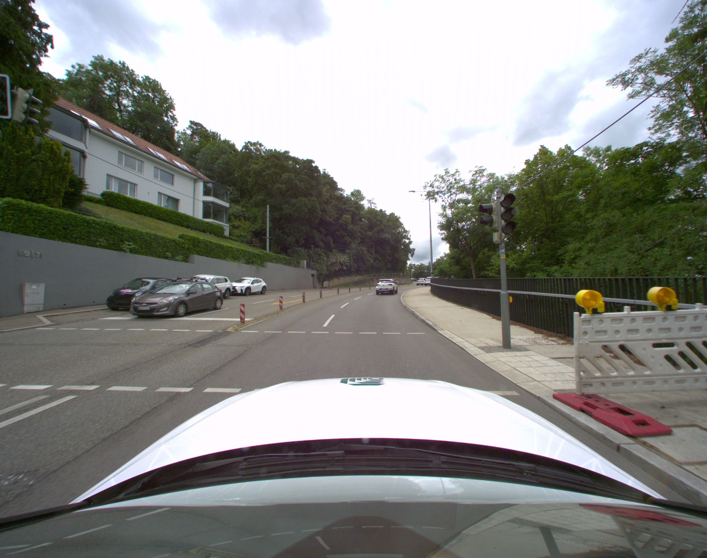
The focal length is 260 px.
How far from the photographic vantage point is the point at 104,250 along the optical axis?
13647 mm

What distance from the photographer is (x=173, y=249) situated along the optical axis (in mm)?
18839

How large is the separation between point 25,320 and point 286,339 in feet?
32.2

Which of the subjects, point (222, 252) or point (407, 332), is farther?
point (222, 252)

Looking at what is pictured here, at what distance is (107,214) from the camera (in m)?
21.0

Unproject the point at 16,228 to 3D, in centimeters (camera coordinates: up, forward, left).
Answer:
(196, 1076, 1390)

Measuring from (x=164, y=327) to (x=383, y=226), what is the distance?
54628 millimetres

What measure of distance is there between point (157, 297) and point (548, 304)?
1336 cm

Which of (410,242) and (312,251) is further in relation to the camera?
(410,242)

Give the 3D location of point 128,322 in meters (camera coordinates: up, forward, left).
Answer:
(-1.58, 9.36, 8.14)

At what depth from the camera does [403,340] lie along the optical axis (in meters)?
6.65

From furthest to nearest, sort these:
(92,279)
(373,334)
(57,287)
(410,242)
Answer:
(410,242) → (92,279) → (57,287) → (373,334)

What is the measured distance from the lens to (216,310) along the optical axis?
521 inches

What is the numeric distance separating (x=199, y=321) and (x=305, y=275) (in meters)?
29.1

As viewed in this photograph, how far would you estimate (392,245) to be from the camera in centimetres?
6753

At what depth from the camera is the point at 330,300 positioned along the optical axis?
1963cm

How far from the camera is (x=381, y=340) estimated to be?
678 cm

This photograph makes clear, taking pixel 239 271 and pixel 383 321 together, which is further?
pixel 239 271

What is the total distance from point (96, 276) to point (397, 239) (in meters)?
55.1

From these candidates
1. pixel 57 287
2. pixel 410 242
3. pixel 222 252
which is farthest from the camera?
pixel 410 242

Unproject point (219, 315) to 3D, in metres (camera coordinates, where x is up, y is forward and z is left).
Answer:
(-1.60, 11.12, 5.86)

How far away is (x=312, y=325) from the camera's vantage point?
350 inches

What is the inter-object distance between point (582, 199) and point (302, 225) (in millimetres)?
34310
